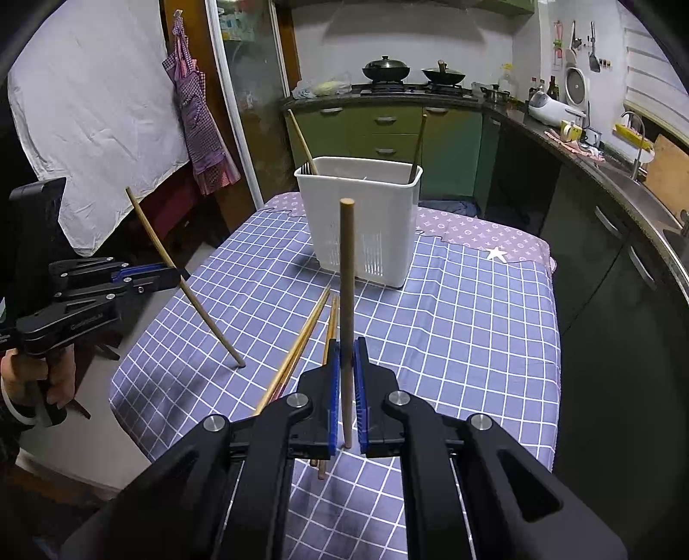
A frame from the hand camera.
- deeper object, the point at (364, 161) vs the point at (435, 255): the point at (435, 255)
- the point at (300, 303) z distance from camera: 36.3 centimeters
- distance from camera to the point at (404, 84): 144.9 centimeters
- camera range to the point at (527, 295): 32.4 centimeters
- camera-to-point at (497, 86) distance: 120.8 centimeters
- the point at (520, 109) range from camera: 115.5 centimeters
